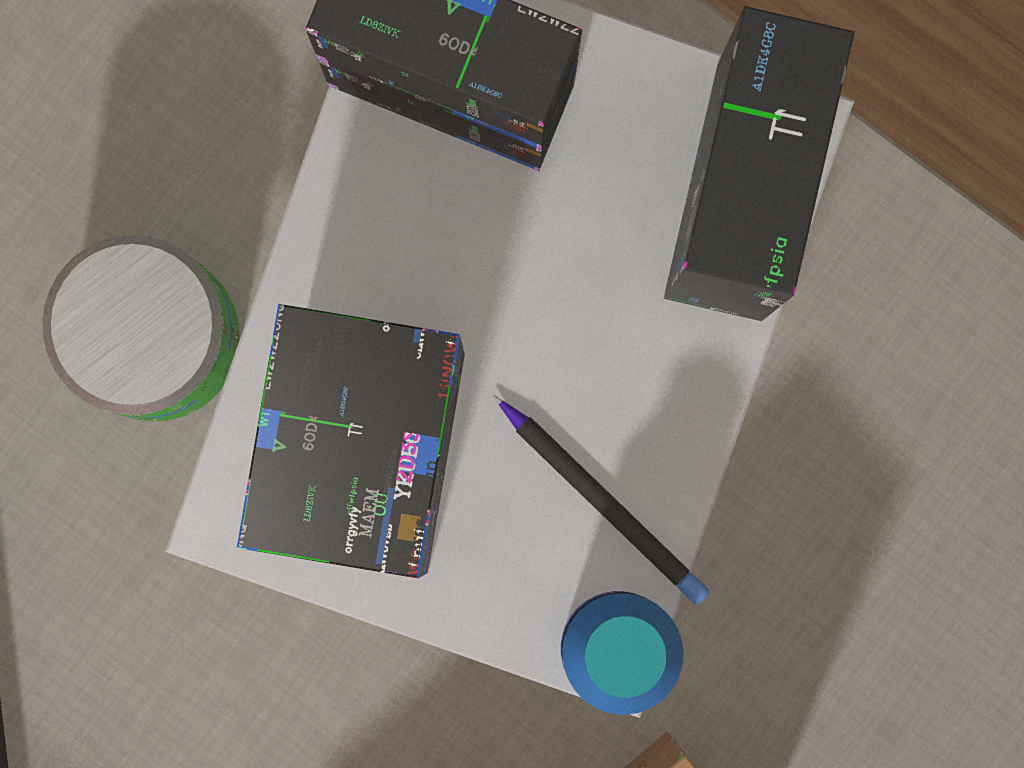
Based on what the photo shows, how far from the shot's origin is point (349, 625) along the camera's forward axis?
1.673 meters

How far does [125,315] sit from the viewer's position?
156.7 centimetres

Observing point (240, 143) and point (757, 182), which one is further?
point (240, 143)

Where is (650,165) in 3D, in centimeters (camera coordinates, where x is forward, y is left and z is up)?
(151.3, -5.5, 8.6)

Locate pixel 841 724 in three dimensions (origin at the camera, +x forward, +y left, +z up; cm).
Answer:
(167.1, -14.4, -14.9)

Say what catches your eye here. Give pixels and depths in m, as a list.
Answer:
- pen [605,504]: 1.500 m

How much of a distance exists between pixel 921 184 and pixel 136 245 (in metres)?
0.353

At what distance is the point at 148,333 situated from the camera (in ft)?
5.141

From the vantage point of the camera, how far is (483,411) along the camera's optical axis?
1.509 metres

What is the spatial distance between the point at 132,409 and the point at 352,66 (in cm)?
23.1

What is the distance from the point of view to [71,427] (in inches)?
65.97

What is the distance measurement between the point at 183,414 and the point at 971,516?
1.138 feet

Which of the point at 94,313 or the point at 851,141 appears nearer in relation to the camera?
the point at 94,313

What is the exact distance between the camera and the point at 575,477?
1500mm

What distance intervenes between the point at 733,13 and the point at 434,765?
2.883 feet

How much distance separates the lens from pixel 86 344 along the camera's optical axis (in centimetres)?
156.7

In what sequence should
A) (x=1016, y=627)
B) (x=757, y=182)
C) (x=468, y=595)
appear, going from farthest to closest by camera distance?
(x=1016, y=627)
(x=468, y=595)
(x=757, y=182)

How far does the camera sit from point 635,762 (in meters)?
1.648
